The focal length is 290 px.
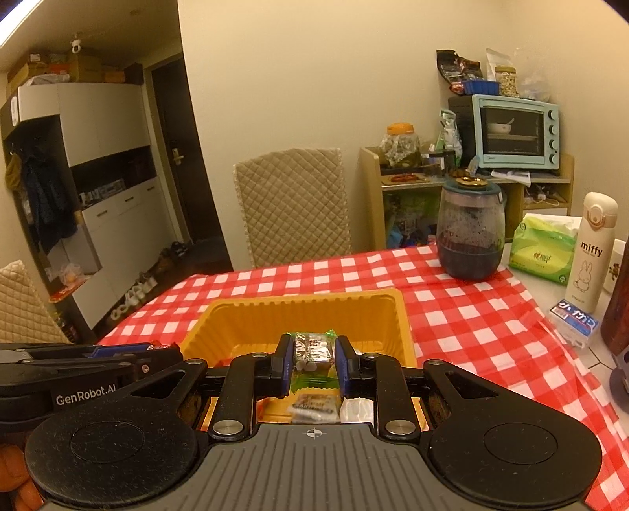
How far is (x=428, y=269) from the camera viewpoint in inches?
20.59

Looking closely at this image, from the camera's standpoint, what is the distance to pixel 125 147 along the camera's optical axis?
2.189 m

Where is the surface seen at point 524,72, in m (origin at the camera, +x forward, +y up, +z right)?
(0.783, 0.844, 0.895)

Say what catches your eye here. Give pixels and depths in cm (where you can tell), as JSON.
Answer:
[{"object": "white miffy bottle", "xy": [592, 252]}, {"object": "blue box", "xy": [574, 320]}, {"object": "quilted chair", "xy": [293, 204], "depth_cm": 114.8}, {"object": "green snack packet", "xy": [313, 350], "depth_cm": 13.1}, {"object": "green tissue pack", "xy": [545, 248], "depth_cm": 41.7}, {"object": "blue oven", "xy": [515, 132], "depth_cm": 89.4}]

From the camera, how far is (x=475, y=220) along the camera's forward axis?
1.361ft

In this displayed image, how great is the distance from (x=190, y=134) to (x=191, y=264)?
54.87 inches

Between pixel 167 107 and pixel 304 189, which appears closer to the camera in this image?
pixel 304 189

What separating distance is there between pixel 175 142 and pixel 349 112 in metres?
2.383

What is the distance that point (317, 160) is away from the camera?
1090 mm

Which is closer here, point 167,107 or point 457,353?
point 457,353

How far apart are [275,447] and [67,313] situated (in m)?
2.430

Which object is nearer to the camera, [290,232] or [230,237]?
[290,232]

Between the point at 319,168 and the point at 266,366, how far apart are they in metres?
1.092

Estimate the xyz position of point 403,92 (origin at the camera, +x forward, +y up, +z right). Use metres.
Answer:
(1.110, 0.813, 0.406)

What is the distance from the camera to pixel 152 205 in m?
2.634

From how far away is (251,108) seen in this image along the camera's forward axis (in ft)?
3.878

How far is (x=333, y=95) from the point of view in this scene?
114.3 cm

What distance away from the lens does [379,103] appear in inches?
45.07
